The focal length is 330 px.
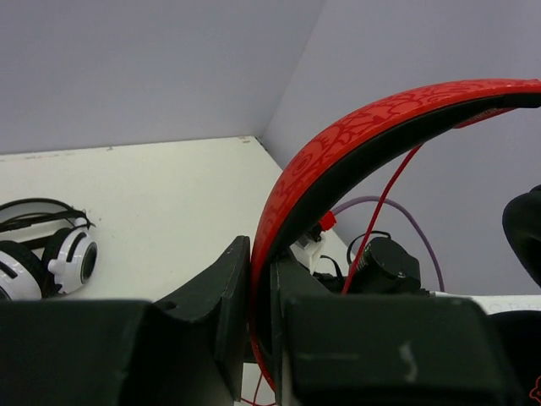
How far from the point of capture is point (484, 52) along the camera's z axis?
2.042ft

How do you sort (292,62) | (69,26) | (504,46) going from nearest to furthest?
(69,26) < (504,46) < (292,62)

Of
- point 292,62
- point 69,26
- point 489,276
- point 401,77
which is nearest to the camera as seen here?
point 69,26

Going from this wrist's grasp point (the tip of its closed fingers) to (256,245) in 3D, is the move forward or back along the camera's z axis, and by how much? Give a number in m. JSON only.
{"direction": "back", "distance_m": 0.035}

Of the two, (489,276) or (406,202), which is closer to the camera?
(489,276)

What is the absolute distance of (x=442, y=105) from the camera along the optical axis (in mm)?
96

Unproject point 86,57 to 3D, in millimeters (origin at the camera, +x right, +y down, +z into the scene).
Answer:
(-343, -276, 602)

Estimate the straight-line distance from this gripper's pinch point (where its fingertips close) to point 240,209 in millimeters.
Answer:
665

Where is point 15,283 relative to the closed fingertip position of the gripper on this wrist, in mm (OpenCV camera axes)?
(-327, 83, 273)

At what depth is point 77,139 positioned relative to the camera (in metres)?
0.714

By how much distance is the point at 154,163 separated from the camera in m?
0.797

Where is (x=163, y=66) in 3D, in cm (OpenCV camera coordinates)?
(-23.6, -30.4, 70.8)

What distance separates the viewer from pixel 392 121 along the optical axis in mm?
97

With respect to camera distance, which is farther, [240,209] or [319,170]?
[240,209]

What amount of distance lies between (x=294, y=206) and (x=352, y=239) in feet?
2.787

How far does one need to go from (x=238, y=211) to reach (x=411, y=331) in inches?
30.68

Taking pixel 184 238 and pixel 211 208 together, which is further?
pixel 211 208

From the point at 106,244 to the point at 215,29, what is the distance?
0.505 m

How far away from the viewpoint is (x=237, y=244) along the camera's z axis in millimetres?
129

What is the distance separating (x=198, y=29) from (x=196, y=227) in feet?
1.374

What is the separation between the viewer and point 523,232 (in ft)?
0.509

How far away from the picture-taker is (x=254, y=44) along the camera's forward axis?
2.644ft

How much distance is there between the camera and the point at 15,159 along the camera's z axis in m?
0.642

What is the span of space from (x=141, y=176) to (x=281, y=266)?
0.720 meters

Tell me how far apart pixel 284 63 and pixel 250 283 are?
90.6cm

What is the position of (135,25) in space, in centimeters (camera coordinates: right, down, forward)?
(-25.7, -34.0, 61.3)

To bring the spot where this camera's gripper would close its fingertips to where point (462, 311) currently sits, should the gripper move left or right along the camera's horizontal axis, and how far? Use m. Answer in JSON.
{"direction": "right", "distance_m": 0.025}
